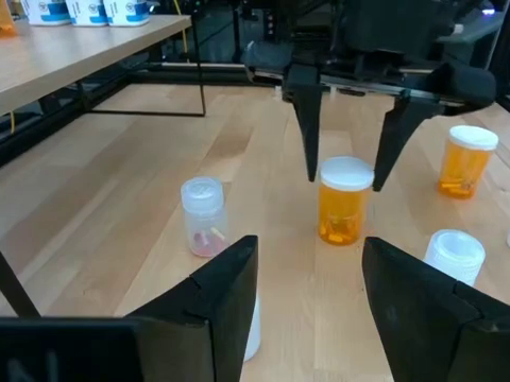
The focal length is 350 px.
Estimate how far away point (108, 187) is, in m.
0.380
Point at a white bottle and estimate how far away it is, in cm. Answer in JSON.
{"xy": [121, 17], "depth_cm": 38.5}
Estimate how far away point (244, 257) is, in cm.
8.8
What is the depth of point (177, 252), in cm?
29.6
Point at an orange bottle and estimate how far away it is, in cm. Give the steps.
Pixel: (473, 141)
Edges: (455, 198), (476, 128)
Size in the image = sqrt((476 - 455)^2 + (198 - 128)^2) = 73 px
Physical size ≈ 7.5 cm
Distance from the camera = focal length * physical size / size in the image = 350 * 7.5 / 73 = 36.0 cm
